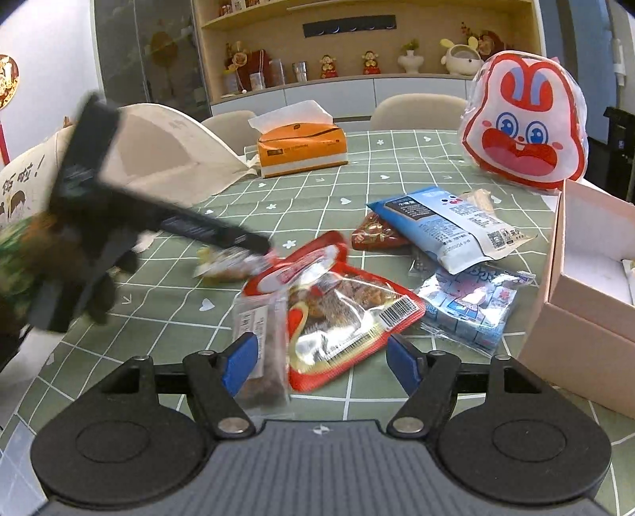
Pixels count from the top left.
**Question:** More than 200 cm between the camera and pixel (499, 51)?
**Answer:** No.

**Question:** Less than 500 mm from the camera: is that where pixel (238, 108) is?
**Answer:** No.

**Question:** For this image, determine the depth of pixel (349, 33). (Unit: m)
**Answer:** The depth is 1.176 m.

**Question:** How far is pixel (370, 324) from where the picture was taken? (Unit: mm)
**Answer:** 173 mm from the camera.

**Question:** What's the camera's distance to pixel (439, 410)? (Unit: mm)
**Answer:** The camera is 60 mm from pixel (439, 410).

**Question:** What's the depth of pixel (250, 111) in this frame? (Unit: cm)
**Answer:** Close to 119.0 cm.

